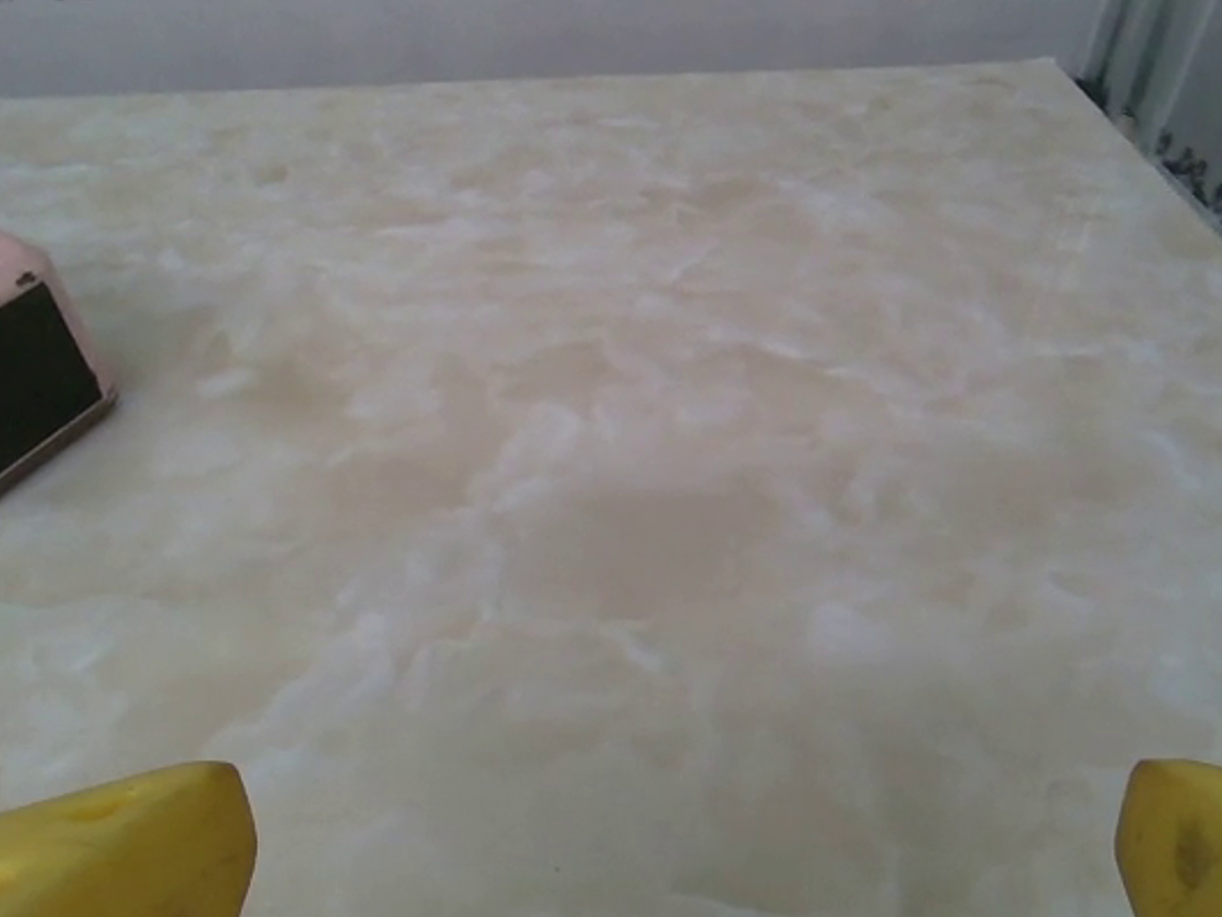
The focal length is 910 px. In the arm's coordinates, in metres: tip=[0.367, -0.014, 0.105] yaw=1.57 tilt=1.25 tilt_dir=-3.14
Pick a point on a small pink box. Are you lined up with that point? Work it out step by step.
Small pink box: pixel (31, 382)
Where the gripper would land if lowered straight down: below the image
Offset right in the image: about -0.171 m
Offset up in the image: about 0.141 m
Image right, in the arm's axes = (cos(yaw), sin(yaw)) = (cos(1.57), sin(1.57)) = (0.001, 1.000)
Image up, in the arm's axes = (-sin(yaw), cos(yaw)) = (-1.000, 0.001)
Move = offset right * image right + offset up * image up = -0.171 * (0.001, 1.000) + 0.141 * (-1.000, 0.001) = (-0.141, -0.171) m
New position = tip + move = (0.367, -0.014) + (-0.141, -0.171) = (0.226, -0.185) m
Length of the move = sqrt((-0.141)^2 + (-0.171)^2) = 0.222 m
Lined up (within 0.02 m)? 0.222 >= 0.02, so no
